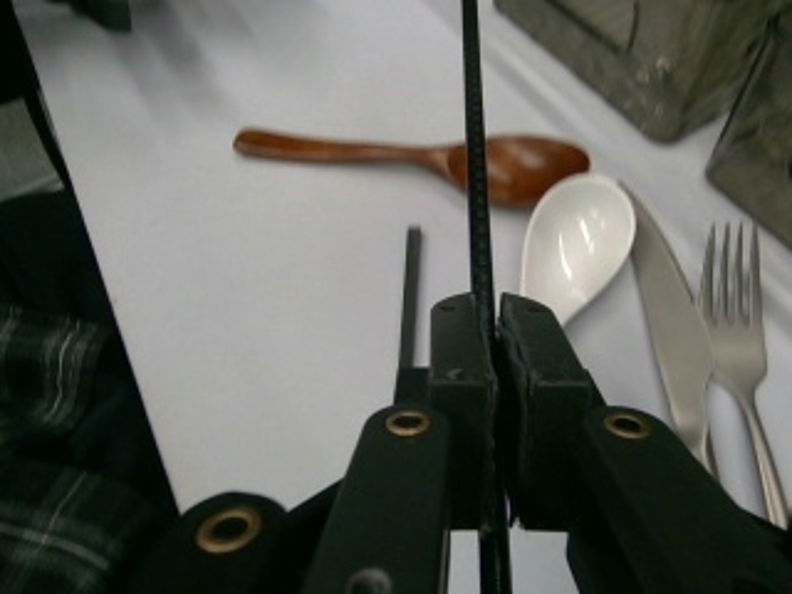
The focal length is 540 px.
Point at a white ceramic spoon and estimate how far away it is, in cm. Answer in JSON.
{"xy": [580, 226], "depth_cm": 22.0}
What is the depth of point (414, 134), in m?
0.279
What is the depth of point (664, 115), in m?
0.244
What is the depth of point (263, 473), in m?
0.202
